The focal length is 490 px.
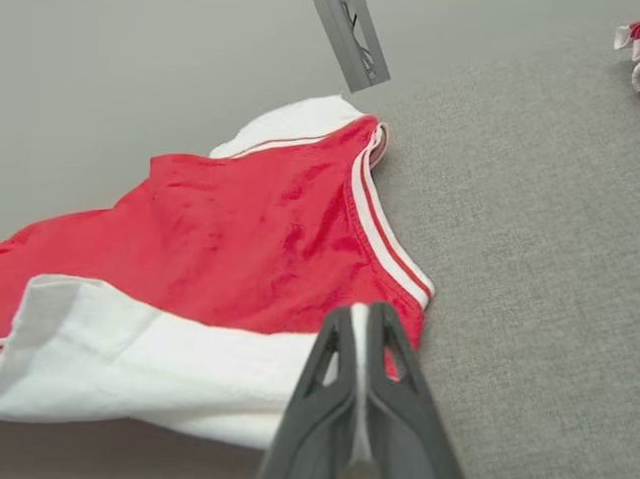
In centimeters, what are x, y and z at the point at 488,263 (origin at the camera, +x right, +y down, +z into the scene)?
(8.6, 1.2, 24.9)

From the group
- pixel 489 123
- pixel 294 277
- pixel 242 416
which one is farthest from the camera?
pixel 489 123

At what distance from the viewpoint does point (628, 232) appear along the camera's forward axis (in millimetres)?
229

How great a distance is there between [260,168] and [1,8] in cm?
64.0

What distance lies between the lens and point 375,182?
340 millimetres

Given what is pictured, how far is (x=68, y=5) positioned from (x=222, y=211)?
593 mm

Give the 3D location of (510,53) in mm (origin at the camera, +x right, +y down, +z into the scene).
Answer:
(162, -159, 421)

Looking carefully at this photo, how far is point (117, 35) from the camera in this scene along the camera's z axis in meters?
0.771

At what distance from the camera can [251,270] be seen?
27.9 cm

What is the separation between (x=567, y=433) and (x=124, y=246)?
0.320m

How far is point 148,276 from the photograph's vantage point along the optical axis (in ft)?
1.083

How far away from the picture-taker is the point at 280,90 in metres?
0.800

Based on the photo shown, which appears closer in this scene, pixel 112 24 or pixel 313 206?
pixel 313 206

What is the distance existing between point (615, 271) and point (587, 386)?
0.198 ft

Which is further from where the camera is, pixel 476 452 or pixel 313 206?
pixel 313 206

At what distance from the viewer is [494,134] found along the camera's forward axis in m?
0.328

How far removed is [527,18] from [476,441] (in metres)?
0.682

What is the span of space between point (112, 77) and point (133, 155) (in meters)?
0.135

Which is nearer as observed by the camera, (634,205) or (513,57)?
(634,205)

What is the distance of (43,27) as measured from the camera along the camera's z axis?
2.537 ft

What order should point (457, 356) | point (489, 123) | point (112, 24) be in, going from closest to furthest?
1. point (457, 356)
2. point (489, 123)
3. point (112, 24)

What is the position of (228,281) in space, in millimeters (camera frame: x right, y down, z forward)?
(-51, 24, 282)

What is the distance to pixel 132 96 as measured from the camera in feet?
2.720
